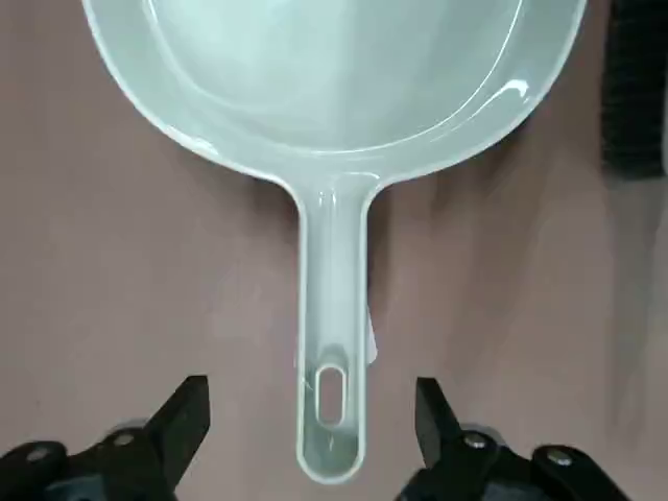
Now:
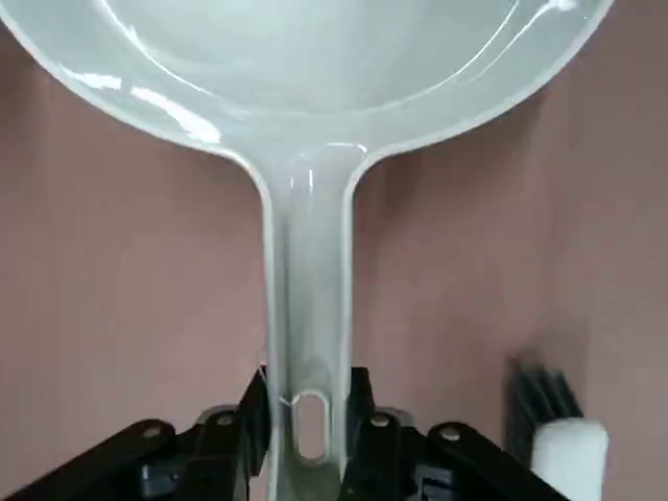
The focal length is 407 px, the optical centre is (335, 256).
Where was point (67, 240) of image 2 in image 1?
out of view
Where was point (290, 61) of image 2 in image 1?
out of view
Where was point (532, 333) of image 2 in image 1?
out of view
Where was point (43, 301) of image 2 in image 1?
out of view
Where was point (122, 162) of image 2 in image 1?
out of view
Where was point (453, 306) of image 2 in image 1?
out of view
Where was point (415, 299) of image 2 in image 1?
out of view
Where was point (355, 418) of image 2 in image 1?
on the gripper
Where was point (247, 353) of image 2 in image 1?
out of view
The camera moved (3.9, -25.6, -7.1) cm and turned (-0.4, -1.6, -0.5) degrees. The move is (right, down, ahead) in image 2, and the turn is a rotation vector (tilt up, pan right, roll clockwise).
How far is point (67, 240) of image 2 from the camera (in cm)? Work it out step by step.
Same point in image 1: out of view, so can't triangulate
Depth ≈ 24.7 cm
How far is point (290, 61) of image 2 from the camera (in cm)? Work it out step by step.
Same point in image 1: out of view, so can't triangulate
Depth ≈ 16.7 cm
